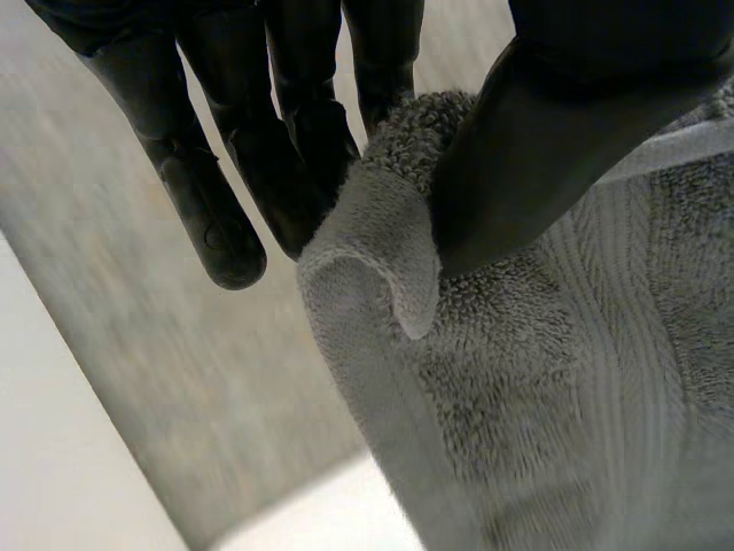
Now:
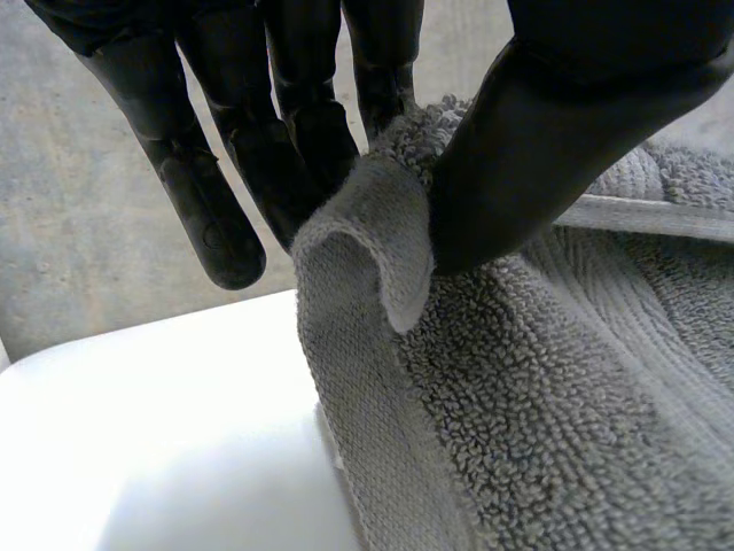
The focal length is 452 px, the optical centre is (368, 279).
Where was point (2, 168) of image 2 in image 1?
[161, 412]
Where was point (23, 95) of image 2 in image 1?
[164, 355]
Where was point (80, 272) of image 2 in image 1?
[231, 475]
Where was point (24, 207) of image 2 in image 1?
[181, 437]
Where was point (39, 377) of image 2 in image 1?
out of view
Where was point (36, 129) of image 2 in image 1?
[177, 376]
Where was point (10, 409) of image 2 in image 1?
out of view
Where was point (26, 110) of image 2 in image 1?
[169, 365]
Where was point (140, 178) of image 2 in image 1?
[257, 387]
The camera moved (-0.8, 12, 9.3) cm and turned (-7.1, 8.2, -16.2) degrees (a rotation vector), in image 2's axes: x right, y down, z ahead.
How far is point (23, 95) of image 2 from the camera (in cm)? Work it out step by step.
Match in image 1: (164, 355)
Lens distortion: small
Corrected for the turn = (164, 355) rotated by (7.1, -8.2, 16.2) degrees = (76, 229)
Parallax in y = 229 - 95 = 134 px
Pixels from centre = 229 - 279 = -50 px
Depth = (focal length · move down - pixels from centre · move ahead) / parallax = (452 · 12 - (-50) · 9.3) / 134 = (5424 - (-465)) / 134 = 5889 / 134 = 43.9 cm
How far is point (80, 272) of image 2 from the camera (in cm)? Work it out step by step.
Match in image 1: (231, 475)
Lens distortion: small
Corrected for the turn = (231, 475) rotated by (7.1, -8.2, 16.2) degrees = (121, 367)
Parallax in y = 367 - 272 = 95 px
Pixels from centre = 367 - 279 = 88 px
Depth = (focal length · move down - pixels from centre · move ahead) / parallax = (452 · 12 - 88 · 9.3) / 95 = (5424 - 818.4) / 95 = 4605.6 / 95 = 48.5 cm
